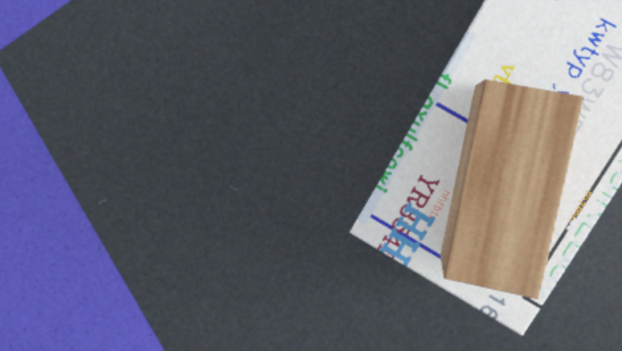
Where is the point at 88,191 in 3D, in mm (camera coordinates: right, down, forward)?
(-119, 8, 296)

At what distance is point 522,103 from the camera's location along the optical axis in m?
0.147

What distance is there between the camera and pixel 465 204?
0.502ft

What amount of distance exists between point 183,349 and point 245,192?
0.092m

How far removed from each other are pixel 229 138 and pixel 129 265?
89 millimetres

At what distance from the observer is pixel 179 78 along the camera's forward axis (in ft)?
0.917

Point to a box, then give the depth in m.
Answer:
(556, 41), 0.169 m

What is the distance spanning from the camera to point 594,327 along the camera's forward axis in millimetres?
250

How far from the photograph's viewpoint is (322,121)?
0.875 feet

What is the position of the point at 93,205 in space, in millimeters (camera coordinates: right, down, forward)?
(-116, 16, 297)

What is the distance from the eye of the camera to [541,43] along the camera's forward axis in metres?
0.170

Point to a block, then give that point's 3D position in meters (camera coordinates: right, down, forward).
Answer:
[508, 187], at (0.057, 0.003, 0.150)

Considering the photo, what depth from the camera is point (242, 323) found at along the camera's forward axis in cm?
28.6

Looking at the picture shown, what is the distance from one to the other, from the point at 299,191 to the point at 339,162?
0.083 feet

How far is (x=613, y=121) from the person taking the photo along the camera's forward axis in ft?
0.552

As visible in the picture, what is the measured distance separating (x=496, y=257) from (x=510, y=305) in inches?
1.50
